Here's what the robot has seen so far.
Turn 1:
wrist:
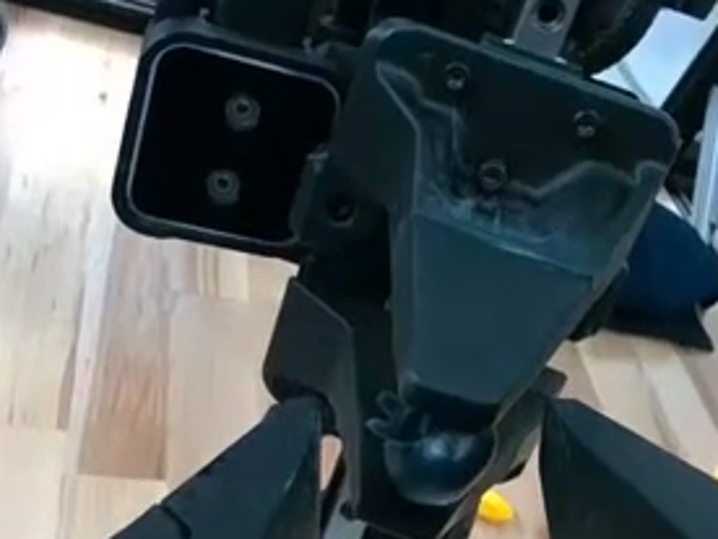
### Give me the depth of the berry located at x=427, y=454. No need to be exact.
4 inches

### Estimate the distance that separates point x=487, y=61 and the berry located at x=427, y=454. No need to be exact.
3 inches

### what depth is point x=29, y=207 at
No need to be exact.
18 inches

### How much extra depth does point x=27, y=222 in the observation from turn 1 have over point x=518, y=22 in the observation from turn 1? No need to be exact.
12 inches

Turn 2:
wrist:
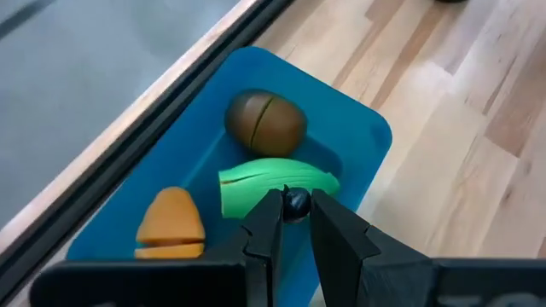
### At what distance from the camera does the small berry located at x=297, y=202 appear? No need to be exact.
4 inches

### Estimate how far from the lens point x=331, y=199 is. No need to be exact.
4 inches

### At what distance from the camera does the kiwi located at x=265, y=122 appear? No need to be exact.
8 inches

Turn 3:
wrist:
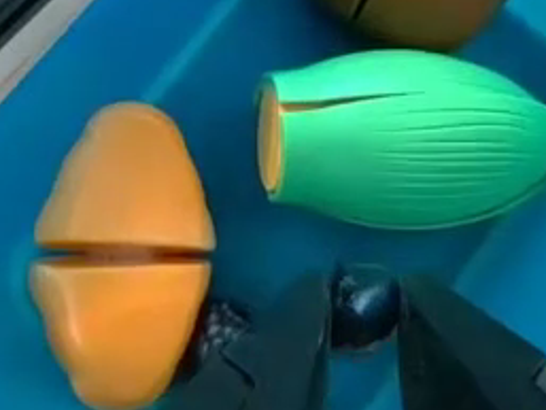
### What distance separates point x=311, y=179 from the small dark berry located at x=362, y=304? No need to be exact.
3 inches

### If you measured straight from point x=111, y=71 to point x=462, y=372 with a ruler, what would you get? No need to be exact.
5 inches

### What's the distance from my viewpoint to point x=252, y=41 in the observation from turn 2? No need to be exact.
11 inches

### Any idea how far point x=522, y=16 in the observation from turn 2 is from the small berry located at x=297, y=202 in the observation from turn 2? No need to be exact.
16 inches

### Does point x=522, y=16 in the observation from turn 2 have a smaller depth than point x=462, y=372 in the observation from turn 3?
no

